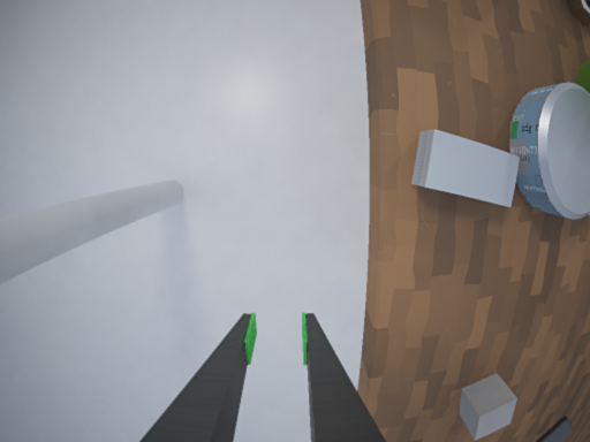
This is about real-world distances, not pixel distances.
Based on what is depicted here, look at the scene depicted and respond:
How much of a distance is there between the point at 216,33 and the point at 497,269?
1.047 meters

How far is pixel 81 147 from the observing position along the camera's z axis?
3.076ft

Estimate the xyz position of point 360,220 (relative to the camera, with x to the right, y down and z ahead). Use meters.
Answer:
(0.219, -0.002, 0.987)

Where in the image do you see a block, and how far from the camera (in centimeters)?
(464, 167), 13.5 centimeters

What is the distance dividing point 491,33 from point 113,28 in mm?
1260

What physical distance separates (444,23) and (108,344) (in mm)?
1531

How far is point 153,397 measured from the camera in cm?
117.5

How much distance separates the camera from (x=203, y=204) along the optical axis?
3.216ft

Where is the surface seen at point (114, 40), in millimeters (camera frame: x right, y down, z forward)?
(-691, -691, 852)

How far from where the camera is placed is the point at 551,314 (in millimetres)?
176

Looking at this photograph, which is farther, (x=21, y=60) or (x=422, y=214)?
(x=21, y=60)

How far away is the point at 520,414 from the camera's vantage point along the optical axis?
20.1cm

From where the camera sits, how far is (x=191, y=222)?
3.260 feet

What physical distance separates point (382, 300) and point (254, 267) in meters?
0.882

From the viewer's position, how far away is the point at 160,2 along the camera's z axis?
2.708ft

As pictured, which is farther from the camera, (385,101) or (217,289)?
(217,289)

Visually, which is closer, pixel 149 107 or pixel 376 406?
pixel 376 406

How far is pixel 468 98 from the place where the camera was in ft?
0.478

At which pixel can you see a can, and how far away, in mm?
[553, 149], 116 mm
